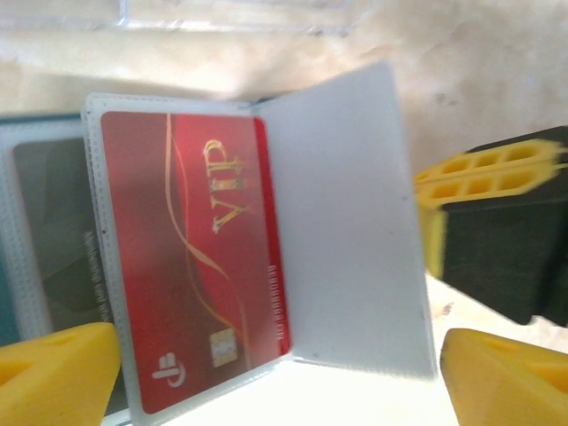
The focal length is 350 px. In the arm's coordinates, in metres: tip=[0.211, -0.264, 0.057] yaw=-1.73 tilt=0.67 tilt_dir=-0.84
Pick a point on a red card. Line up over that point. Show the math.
Red card: at (190, 175)
Spot straight below the gripper: (247, 321)
Offset right in the picture ≈ -0.021 m
Offset up in the picture ≈ 0.047 m
Picture right, in the arm's axes = (cos(yaw), sin(yaw)) = (cos(-1.73), sin(-1.73)) = (-0.159, -0.987)
Picture up, in the arm's axes = (-sin(yaw), cos(yaw)) = (0.987, -0.159)
Move = offset right × picture right + offset up × picture up = -0.021 × (-0.159, -0.987) + 0.047 × (0.987, -0.159) = (0.050, 0.013) m
Target = tip + move = (0.211, -0.264) + (0.050, 0.013) = (0.261, -0.251) m
Distance to move = √(0.050² + 0.013²) = 0.052 m
Lined up before moving (within 0.02 m)? 0.052 ≥ 0.02, so no
